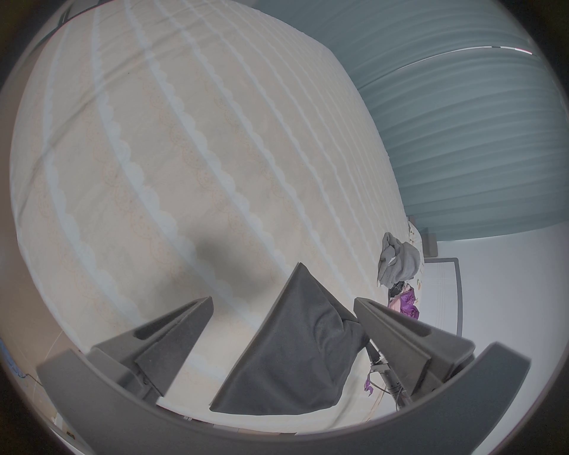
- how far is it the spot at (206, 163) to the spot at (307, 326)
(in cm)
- 24.8 centimeters
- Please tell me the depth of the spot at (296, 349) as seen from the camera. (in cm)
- Depth: 18.1 centimeters.
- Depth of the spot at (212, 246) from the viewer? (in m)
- Looks like 0.146 meters.
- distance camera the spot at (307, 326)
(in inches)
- I'd say 7.8 inches.
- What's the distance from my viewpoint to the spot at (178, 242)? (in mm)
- Its depth is about 125 millimeters.
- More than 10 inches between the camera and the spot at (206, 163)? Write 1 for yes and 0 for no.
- 0
